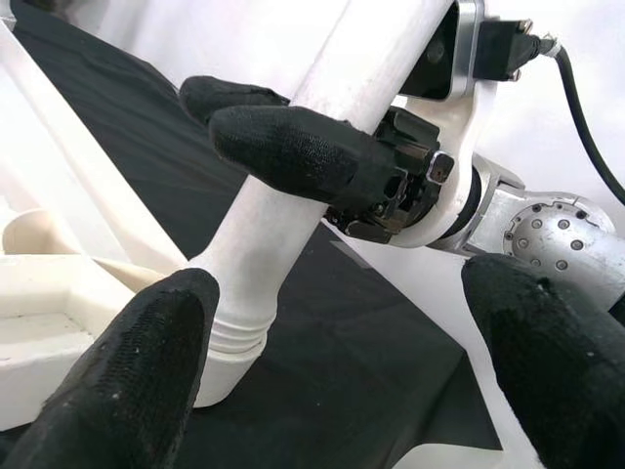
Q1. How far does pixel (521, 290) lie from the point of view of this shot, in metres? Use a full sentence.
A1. The distance between the lens and pixel (521, 290) is 0.080 m.

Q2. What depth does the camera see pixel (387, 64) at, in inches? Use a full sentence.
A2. The camera is separated from pixel (387, 64) by 6.0 in.

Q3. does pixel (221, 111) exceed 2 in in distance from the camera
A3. Yep

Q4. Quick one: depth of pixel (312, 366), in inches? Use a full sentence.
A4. The range from the camera to pixel (312, 366) is 12.5 in.

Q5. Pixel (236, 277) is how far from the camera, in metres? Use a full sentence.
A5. The range from the camera to pixel (236, 277) is 0.185 m.

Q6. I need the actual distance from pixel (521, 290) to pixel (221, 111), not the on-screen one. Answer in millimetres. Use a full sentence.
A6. Pixel (521, 290) and pixel (221, 111) sit about 97 mm from each other.

